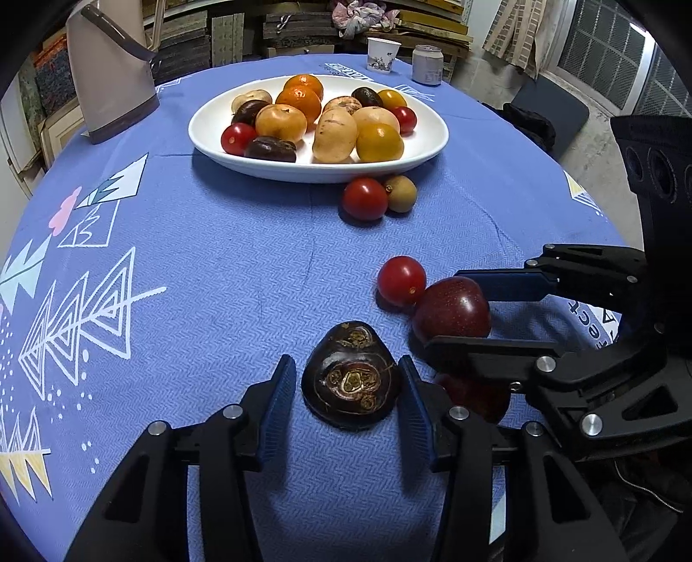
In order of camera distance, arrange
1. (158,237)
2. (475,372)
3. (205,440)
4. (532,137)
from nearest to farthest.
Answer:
1. (205,440)
2. (475,372)
3. (158,237)
4. (532,137)

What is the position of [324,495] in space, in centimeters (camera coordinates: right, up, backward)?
(-1.0, -9.0, -9.4)

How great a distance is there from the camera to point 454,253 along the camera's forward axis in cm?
17.3

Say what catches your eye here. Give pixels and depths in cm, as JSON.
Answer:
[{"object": "white plate", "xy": [216, 126], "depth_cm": 21.0}, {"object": "round table", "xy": [182, 260], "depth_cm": 14.9}, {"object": "dark wrinkled fruit", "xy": [351, 381], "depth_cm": 10.4}]

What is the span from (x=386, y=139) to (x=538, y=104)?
1.413 m

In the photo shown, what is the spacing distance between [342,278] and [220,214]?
4.04 inches

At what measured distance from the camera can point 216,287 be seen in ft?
0.465

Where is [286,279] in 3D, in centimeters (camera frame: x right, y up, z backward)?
(-3.5, 0.9, -14.9)

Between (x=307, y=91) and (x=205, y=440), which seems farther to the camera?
(x=307, y=91)

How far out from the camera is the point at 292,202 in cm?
18.2

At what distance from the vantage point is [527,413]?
11.8cm

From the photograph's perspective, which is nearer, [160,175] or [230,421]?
[230,421]

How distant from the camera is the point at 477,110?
1.197ft

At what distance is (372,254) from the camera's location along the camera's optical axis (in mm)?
164

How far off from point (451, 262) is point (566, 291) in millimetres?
81

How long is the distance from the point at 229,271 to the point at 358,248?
0.265ft

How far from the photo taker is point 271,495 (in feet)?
0.300

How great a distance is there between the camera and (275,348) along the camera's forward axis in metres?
0.129
